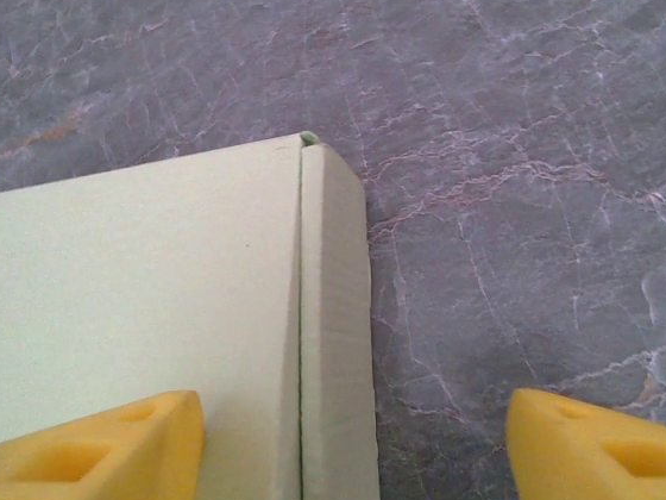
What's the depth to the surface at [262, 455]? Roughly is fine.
~9 cm
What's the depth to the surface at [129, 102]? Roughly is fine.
~21 cm
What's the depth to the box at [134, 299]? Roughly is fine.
~12 cm
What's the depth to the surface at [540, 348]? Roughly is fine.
~13 cm
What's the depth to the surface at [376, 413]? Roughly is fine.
~14 cm
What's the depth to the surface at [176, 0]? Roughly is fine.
~21 cm
